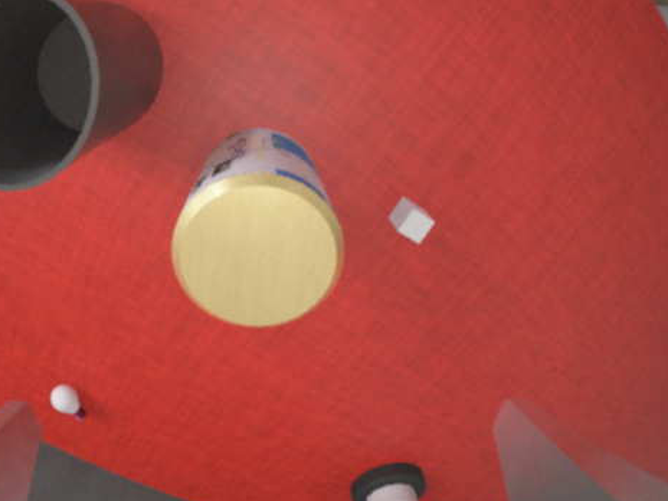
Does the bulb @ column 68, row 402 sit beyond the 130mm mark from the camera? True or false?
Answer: True.
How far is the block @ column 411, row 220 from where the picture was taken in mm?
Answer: 274mm.
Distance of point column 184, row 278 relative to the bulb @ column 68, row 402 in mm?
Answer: 247mm.
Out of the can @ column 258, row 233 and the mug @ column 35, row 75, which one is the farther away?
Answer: The mug.
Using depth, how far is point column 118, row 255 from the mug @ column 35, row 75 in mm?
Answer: 141mm.
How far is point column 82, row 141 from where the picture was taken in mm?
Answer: 139mm.
